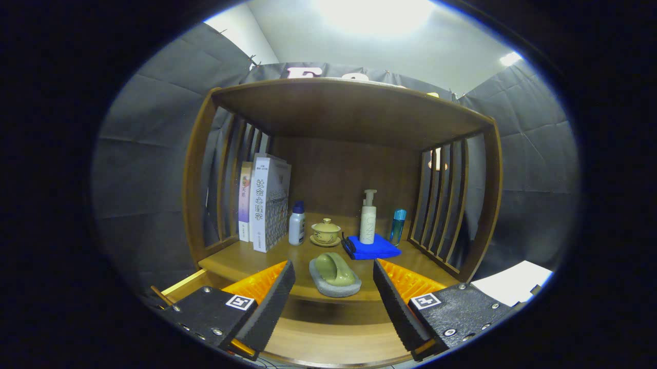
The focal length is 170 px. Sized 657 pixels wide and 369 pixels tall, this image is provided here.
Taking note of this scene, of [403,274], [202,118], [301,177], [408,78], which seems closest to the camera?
[403,274]

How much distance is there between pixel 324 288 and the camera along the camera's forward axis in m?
0.227

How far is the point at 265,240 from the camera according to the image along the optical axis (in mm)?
356

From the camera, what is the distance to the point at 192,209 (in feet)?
0.715

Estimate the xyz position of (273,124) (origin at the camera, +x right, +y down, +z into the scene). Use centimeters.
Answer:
(-16.5, -21.0, 40.8)

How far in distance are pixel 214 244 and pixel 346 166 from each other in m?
0.469

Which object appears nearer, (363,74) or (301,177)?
(301,177)

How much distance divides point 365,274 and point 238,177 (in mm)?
400

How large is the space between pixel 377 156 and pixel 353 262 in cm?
39.2

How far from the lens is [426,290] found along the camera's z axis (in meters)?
0.076

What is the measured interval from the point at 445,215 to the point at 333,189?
1.168 feet

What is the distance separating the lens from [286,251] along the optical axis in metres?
0.390

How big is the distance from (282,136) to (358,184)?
1.053 feet

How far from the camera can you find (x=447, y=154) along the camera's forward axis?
37.7 cm

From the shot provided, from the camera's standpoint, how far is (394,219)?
0.458 meters

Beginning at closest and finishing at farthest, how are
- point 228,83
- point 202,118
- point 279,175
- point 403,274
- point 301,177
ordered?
point 403,274 → point 202,118 → point 279,175 → point 301,177 → point 228,83

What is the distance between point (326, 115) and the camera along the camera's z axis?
0.335 meters

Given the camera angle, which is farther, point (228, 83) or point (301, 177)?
point (228, 83)

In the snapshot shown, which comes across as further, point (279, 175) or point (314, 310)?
point (279, 175)

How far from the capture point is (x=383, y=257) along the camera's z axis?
395 millimetres

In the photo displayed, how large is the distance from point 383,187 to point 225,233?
1.652ft

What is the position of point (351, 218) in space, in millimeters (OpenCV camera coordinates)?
(58, 103, 558)

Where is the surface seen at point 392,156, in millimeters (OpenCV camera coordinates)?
(203, -141, 549)
